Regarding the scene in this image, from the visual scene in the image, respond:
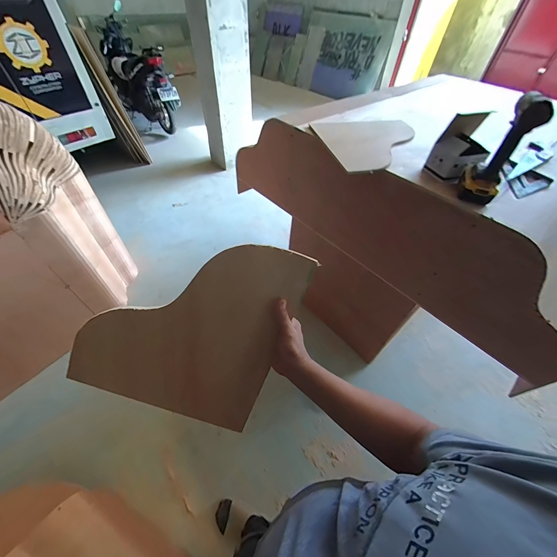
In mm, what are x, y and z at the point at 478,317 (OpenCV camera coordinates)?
(639, 124, 816)

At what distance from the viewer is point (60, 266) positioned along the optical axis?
128.5cm

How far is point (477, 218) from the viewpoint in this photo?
0.690 metres

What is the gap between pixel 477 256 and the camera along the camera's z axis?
0.722 meters

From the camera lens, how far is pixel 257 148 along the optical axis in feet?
3.950

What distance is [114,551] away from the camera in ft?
2.791

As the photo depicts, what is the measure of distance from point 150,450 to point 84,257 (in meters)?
1.046

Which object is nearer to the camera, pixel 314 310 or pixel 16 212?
pixel 16 212

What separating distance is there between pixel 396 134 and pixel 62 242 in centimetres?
159.4

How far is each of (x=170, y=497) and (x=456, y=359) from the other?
5.760ft

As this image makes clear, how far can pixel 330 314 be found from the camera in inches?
62.61

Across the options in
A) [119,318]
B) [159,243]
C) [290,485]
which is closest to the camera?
[119,318]

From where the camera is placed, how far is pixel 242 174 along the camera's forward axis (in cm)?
140.0

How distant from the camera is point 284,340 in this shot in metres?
0.472

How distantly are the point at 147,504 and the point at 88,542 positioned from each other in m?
0.327

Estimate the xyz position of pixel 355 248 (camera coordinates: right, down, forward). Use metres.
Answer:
(0.327, -0.127, 1.082)

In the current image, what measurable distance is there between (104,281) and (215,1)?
217.5cm

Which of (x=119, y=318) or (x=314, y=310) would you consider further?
(x=314, y=310)

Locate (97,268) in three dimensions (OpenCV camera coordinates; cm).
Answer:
(-104.4, -5.6, 147.6)

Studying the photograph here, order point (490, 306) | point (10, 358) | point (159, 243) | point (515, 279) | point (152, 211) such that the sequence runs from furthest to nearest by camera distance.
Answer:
point (152, 211)
point (159, 243)
point (10, 358)
point (490, 306)
point (515, 279)

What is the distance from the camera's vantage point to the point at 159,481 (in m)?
1.180

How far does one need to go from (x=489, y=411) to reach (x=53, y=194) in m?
2.614

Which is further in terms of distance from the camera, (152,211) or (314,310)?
(152,211)
